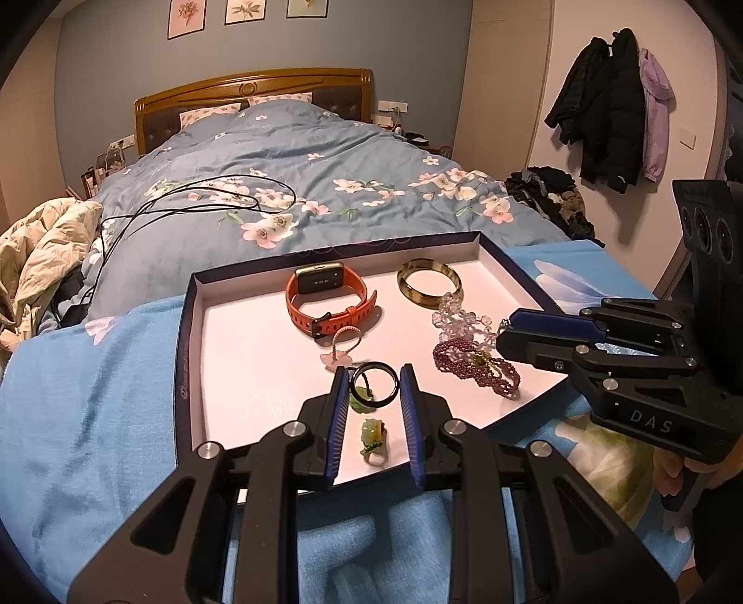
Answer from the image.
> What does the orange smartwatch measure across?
It measures about 2.6 inches.
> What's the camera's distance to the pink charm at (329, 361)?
The pink charm at (329, 361) sits about 7.5 inches away.
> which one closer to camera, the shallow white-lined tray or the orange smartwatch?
The shallow white-lined tray is nearer the lens.
